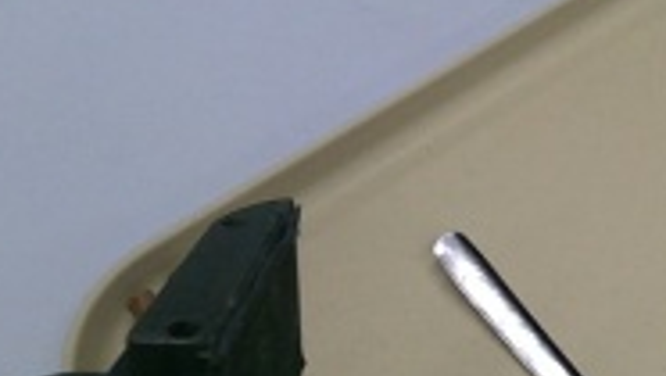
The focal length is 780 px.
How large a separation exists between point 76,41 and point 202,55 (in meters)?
0.046

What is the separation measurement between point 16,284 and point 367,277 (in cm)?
9.2

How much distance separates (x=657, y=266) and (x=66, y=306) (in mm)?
149

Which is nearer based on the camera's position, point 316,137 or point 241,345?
point 241,345

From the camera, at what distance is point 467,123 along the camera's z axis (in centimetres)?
22.5

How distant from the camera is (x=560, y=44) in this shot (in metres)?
0.241

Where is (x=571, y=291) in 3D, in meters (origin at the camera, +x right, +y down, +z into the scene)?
(0.058, 0.025, 0.184)

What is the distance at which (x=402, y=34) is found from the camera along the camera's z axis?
26.0cm

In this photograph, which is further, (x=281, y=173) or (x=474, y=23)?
(x=474, y=23)

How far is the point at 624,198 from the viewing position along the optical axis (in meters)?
0.200

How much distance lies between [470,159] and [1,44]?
0.170m

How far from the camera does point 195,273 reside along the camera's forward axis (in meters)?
0.086

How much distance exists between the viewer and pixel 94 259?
214mm

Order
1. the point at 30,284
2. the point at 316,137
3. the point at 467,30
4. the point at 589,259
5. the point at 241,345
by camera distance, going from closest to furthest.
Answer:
the point at 241,345 < the point at 589,259 < the point at 30,284 < the point at 316,137 < the point at 467,30

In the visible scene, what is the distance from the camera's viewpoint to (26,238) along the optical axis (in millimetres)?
222

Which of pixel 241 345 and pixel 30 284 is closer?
pixel 241 345

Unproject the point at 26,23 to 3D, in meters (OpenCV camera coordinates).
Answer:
(-0.106, -0.058, 0.289)

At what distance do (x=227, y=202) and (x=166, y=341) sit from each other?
133mm

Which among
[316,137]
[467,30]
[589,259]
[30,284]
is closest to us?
[589,259]

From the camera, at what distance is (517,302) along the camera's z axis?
7.22 inches

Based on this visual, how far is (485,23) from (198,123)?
0.326 feet

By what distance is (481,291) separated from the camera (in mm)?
186

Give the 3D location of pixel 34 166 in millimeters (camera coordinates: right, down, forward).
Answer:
(-87, -6, 240)
